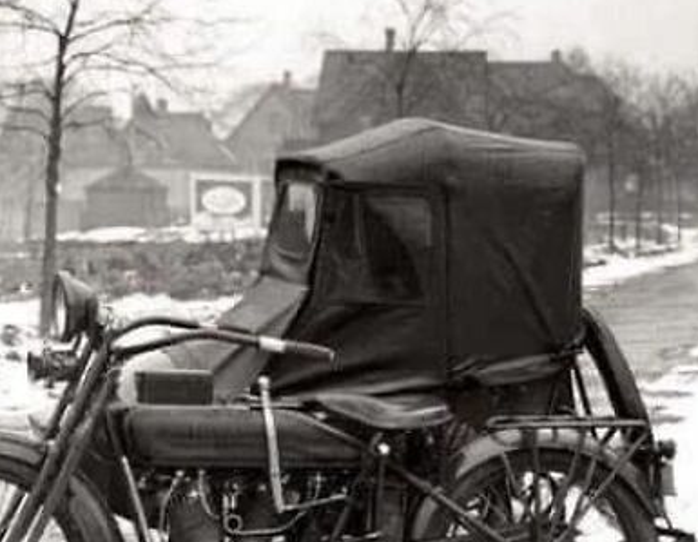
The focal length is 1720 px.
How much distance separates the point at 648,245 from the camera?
68.9 metres

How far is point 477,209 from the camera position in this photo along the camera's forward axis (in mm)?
5817

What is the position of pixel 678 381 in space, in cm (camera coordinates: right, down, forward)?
(308, 103, 1617)

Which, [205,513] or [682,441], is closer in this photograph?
[205,513]

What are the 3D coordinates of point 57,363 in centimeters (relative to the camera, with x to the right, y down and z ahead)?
(-91, 29, 537)

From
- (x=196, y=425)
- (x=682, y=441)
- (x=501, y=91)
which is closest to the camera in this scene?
(x=196, y=425)

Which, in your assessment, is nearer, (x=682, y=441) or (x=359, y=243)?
(x=359, y=243)

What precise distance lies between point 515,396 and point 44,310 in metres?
16.7

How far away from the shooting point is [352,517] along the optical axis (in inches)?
214

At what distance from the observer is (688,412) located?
13545 mm

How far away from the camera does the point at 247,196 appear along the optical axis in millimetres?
76899

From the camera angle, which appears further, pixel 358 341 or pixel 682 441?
pixel 682 441

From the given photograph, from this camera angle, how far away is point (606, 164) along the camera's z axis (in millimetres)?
65401

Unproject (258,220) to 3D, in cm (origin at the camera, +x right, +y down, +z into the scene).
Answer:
(-397, -222, 7537)

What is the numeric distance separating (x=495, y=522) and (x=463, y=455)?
0.24 m

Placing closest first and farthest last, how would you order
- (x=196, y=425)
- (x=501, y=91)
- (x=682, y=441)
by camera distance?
(x=196, y=425) < (x=682, y=441) < (x=501, y=91)

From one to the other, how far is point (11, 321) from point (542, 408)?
63.2 feet

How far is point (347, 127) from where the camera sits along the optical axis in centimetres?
7025

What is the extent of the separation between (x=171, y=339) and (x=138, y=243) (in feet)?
130

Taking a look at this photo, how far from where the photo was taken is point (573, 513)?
549 centimetres

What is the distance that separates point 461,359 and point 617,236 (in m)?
71.2

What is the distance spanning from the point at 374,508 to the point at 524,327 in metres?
0.87

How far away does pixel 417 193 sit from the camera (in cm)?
580
